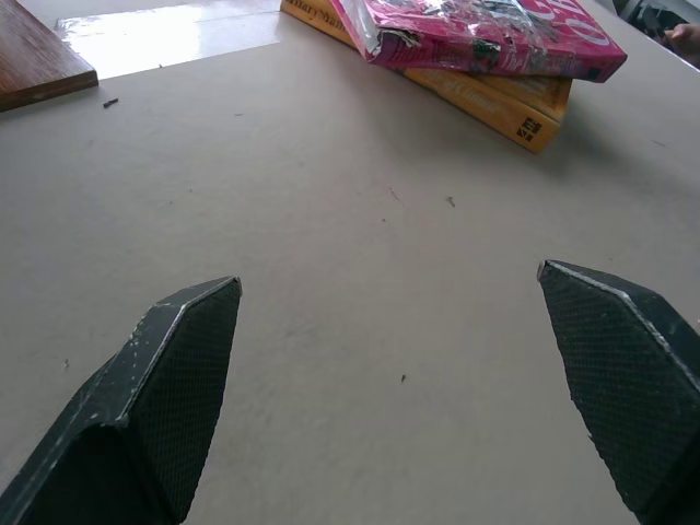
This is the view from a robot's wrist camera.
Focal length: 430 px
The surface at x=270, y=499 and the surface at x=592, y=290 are 11.1 centimetres apart.
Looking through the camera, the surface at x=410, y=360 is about 18.0 centimetres away.
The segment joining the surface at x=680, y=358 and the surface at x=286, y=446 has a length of 11.8 centimetres.
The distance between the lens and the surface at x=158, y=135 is 21.9 centimetres.
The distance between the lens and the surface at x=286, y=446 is 14.4 centimetres.
